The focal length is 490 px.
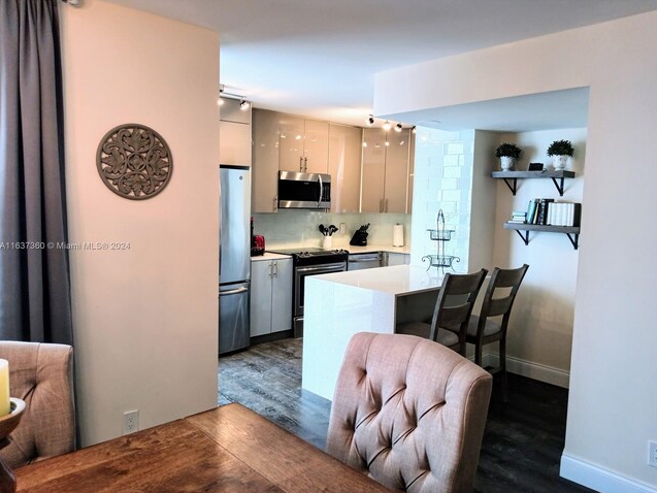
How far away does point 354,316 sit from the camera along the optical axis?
3268 millimetres

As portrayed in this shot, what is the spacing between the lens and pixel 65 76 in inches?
88.9

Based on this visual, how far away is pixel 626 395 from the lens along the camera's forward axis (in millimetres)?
2378

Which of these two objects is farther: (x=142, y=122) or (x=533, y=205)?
(x=533, y=205)

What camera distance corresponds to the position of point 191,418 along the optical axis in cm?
156

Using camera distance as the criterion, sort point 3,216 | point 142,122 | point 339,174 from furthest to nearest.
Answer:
point 339,174 > point 142,122 > point 3,216

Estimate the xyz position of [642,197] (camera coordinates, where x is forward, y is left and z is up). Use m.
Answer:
(2.29, -1.46, 0.23)

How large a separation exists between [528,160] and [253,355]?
296 centimetres

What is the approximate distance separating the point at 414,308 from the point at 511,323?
0.99m

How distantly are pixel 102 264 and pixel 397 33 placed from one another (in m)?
1.94

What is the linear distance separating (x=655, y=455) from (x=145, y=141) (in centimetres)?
290

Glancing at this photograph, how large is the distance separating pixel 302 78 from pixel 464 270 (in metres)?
2.00

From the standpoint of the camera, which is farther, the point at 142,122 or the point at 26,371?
the point at 142,122

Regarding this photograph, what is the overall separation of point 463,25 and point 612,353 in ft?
5.86

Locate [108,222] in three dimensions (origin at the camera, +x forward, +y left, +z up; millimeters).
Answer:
(2436, 1089, 120)

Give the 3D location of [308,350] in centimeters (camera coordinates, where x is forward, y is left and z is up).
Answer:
(366, 15, -77)

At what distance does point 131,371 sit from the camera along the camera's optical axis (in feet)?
8.44

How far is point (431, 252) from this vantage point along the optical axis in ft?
14.1

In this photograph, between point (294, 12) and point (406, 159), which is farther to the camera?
point (406, 159)

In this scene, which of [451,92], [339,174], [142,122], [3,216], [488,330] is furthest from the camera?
[339,174]

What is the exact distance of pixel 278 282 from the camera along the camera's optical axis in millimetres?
4984

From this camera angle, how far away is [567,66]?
2.52m

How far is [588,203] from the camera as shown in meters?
2.46
